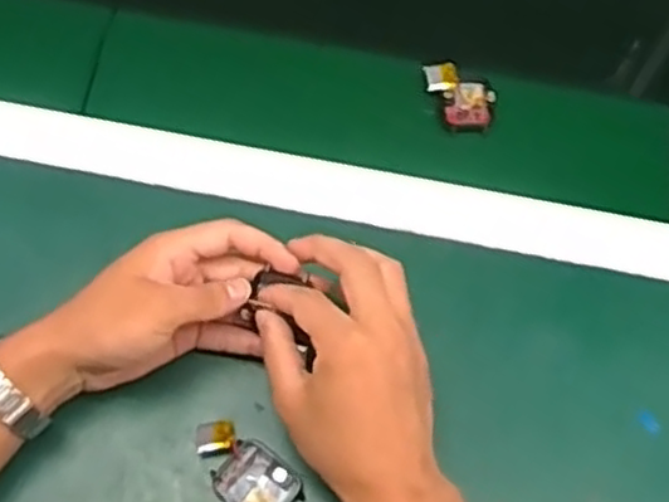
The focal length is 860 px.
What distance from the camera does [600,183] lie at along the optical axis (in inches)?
23.17

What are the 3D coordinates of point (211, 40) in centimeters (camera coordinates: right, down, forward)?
(-8.7, -14.8, 60.3)

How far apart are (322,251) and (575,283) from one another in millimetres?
179

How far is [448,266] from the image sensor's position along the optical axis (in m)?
0.553

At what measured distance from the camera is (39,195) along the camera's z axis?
55.9 centimetres

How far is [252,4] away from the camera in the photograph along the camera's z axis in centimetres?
134.3

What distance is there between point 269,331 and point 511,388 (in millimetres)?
162

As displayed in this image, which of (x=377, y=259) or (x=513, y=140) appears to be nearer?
(x=377, y=259)

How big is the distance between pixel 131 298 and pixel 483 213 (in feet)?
0.814

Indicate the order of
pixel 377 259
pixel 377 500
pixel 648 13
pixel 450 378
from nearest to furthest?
pixel 377 500 < pixel 377 259 < pixel 450 378 < pixel 648 13

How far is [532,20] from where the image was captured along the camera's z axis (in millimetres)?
1238

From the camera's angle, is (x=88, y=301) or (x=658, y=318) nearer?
(x=88, y=301)

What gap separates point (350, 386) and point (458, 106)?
0.829 ft

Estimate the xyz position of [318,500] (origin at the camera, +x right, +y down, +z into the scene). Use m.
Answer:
(-0.009, 0.140, 0.482)

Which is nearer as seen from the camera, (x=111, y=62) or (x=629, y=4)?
(x=111, y=62)

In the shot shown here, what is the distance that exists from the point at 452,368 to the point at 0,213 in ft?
1.008

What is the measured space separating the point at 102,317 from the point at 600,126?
0.364 meters

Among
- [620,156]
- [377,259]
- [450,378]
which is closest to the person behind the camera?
[377,259]

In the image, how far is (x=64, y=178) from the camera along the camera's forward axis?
22.12 inches

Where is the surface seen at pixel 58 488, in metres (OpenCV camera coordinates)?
(-0.155, 0.133, 0.475)

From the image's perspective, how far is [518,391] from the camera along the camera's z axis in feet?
1.739

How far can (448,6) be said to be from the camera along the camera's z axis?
1.277 meters

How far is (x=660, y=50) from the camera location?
38.82 inches
